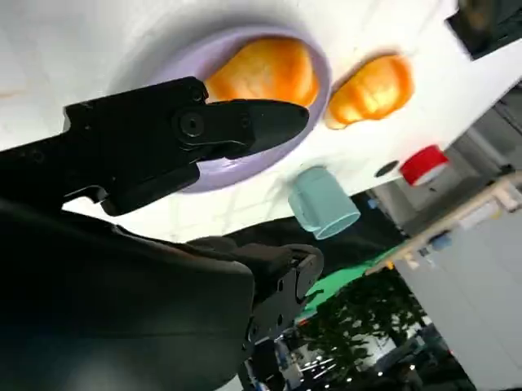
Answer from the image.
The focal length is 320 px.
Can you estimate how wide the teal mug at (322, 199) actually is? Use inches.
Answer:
3.7 in
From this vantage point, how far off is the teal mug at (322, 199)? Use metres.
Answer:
0.509 m
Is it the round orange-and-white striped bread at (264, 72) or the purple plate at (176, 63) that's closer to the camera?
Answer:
the purple plate
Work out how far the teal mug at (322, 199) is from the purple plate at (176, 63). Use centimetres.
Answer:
34.5 cm
